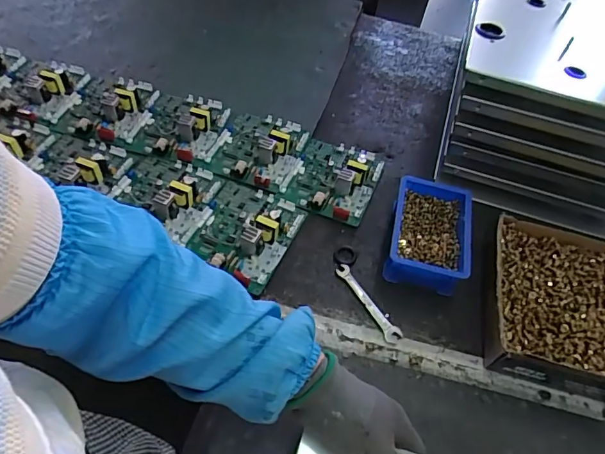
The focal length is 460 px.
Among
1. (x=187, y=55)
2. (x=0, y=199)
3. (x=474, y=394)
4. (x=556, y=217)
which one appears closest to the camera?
(x=0, y=199)

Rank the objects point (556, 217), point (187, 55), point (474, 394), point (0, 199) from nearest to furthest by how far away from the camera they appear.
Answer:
1. point (0, 199)
2. point (474, 394)
3. point (556, 217)
4. point (187, 55)

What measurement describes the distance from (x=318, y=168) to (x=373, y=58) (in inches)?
14.71

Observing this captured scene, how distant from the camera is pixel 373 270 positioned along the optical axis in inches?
24.51

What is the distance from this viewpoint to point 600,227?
713 millimetres

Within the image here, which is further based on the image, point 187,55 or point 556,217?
point 187,55

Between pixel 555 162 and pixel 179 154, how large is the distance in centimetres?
55.5

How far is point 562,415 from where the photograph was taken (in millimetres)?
535

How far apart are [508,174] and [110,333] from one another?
607 millimetres

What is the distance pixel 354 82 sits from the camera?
0.893 meters

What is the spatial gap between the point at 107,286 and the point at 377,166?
1.745 ft

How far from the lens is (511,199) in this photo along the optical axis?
2.382 ft

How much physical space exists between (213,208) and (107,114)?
0.266 meters

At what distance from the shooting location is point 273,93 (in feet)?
3.150

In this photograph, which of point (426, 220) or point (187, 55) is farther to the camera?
point (187, 55)

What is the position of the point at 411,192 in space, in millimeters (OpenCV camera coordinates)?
(157, -50, 664)

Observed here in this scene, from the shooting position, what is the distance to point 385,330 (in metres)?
0.569

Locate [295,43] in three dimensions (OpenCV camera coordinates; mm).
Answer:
(-14, -384, 964)

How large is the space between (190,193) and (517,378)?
48.1 cm

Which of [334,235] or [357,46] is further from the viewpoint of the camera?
[357,46]

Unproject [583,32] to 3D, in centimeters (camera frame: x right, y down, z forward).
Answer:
(66.8, -46.2, 109.5)

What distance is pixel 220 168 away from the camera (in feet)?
2.318

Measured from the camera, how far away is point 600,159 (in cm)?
64.5
